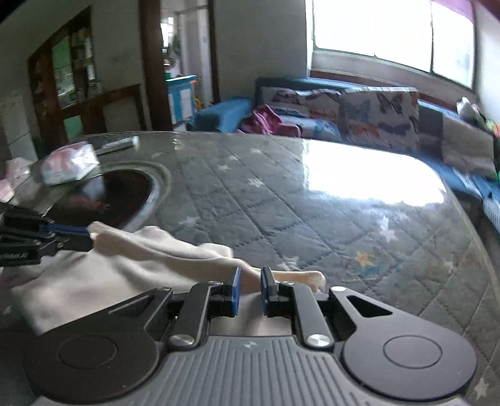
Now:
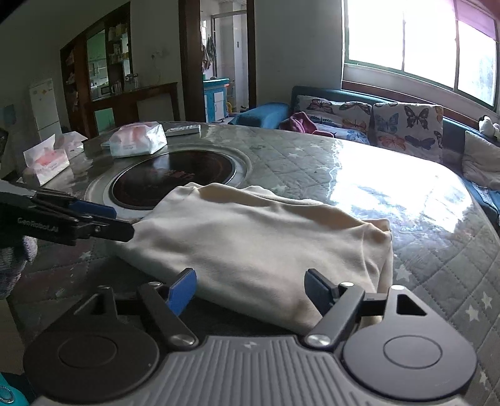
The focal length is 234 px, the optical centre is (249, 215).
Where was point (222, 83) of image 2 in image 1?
[188, 80]
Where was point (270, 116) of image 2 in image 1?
[231, 112]
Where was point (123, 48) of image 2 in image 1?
[87, 53]
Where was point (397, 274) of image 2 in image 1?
hidden
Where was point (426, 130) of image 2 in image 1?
[400, 115]
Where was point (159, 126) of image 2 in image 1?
[88, 146]
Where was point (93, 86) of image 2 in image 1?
[61, 94]
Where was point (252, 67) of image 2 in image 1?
[214, 62]
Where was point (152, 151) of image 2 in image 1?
[79, 177]
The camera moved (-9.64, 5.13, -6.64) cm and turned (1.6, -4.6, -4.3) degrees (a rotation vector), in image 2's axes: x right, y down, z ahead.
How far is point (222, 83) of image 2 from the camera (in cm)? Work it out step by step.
In image 1: (188, 80)
Lens distortion: too large to triangulate
Depth by eye ≈ 312.9 cm
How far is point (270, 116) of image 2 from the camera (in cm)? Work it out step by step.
In image 1: (231, 112)
Lens distortion: too large to triangulate
Depth by eye ≈ 144.9 cm
